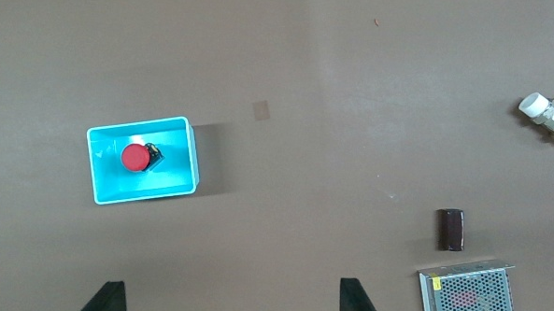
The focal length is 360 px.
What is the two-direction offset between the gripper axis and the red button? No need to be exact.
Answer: It needs 157 millimetres left and 29 millimetres up.
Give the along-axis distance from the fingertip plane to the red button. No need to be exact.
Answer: 332 millimetres more.
